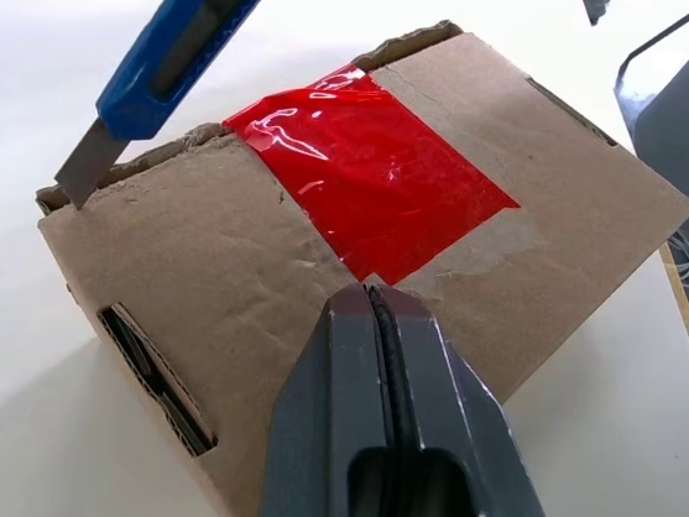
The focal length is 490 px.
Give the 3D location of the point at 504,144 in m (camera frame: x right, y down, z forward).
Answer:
(0.047, -0.034, 0.145)

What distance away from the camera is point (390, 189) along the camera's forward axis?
0.13m

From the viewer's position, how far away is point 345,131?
0.14 metres

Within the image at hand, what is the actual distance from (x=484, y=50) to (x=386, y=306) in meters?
0.12

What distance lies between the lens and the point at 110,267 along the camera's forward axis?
105 millimetres

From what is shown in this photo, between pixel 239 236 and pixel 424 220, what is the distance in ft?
0.15

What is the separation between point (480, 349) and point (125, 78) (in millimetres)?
91

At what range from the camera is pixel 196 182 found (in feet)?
0.40

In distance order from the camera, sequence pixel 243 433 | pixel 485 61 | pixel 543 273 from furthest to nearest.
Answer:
pixel 485 61 > pixel 543 273 > pixel 243 433

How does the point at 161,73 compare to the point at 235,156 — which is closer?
the point at 161,73

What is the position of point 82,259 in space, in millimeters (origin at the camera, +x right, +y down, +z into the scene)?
(-58, 0, 106)

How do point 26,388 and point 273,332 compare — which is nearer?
point 273,332

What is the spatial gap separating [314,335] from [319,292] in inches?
1.16

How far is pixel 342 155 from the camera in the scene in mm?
132

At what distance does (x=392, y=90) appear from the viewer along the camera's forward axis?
151mm

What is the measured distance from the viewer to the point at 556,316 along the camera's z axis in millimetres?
113

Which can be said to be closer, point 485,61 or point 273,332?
point 273,332

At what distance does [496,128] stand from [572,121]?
25mm

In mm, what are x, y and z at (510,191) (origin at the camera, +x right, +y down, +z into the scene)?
(46, -19, 135)

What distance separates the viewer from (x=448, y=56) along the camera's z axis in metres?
0.17

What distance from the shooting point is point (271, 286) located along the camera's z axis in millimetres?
107

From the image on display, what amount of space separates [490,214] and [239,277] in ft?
0.22

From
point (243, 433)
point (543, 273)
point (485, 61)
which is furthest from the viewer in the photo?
point (485, 61)
